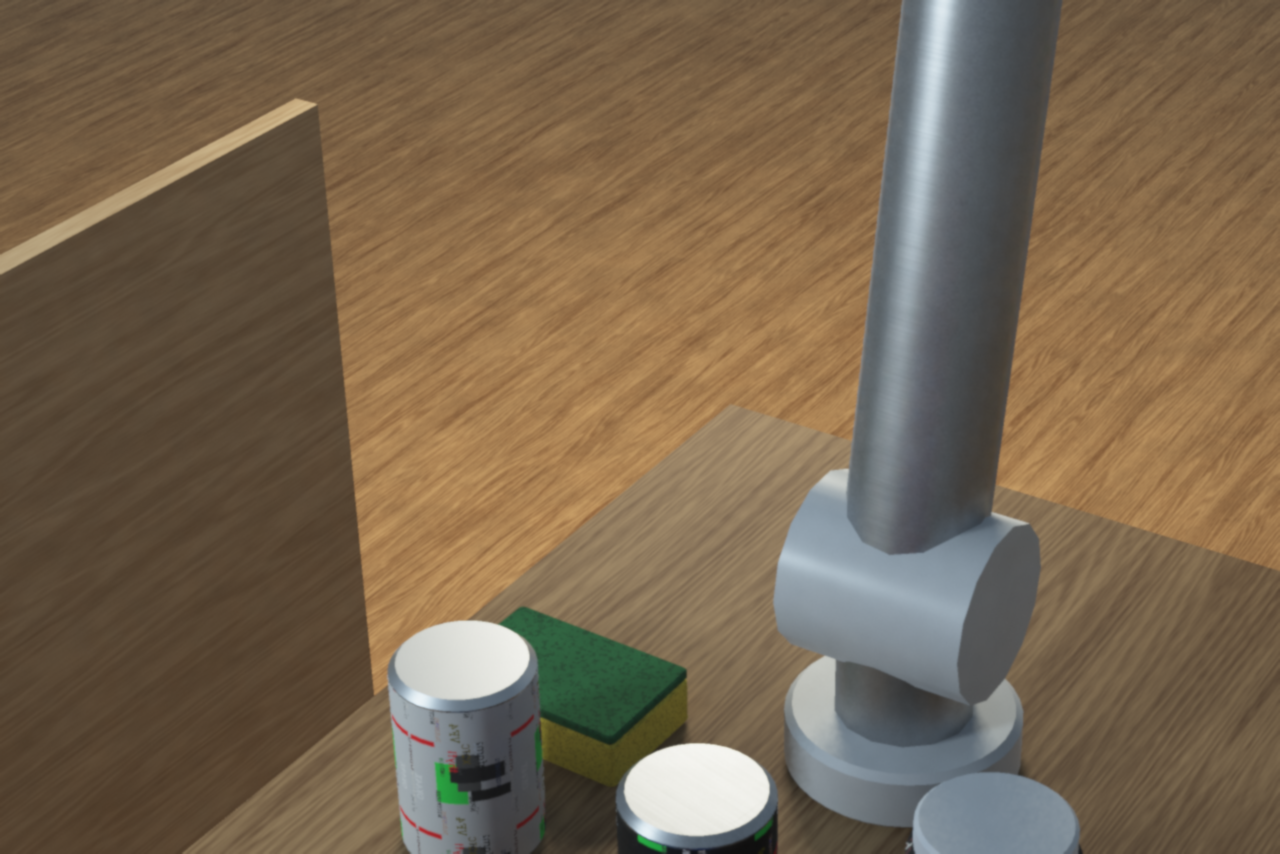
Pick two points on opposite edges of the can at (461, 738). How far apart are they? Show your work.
Actual size ≈ 7.2 cm
Edge pixels: (394, 742), (540, 734)
Size in the image = √((540 - 394)² + (742 - 734)²) = 146 px
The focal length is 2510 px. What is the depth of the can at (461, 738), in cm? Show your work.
Depth = focal length · actual size / size in the image = 2510 · 7.2 / 146 = 123.8 cm
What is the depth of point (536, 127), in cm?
402.8
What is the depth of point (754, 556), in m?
1.506
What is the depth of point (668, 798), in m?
1.138
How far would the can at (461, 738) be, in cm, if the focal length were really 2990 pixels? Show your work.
Depth = focal length · actual size / size in the image = 2990 · 7.2 / 146 = 147.5 cm
